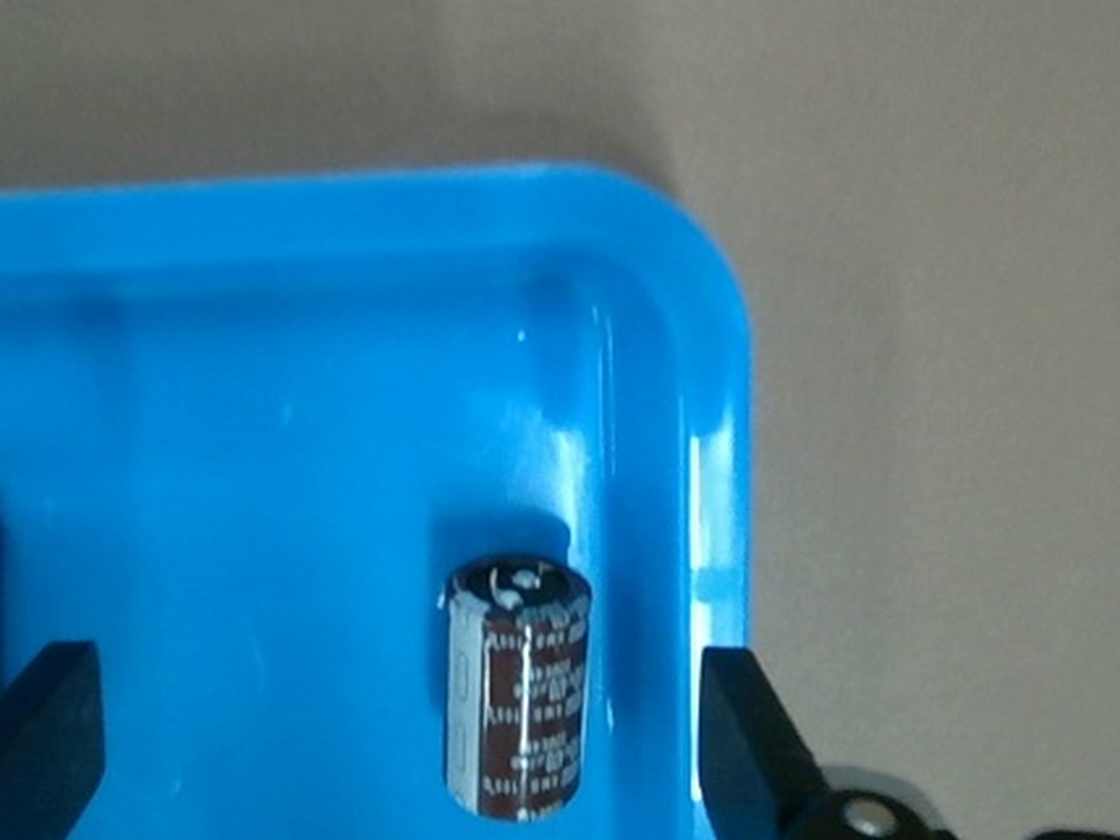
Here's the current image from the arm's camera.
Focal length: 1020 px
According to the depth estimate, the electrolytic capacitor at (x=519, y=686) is 19cm from the camera.
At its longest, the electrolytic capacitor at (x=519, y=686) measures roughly 5cm.
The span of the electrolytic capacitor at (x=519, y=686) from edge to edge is 3cm.
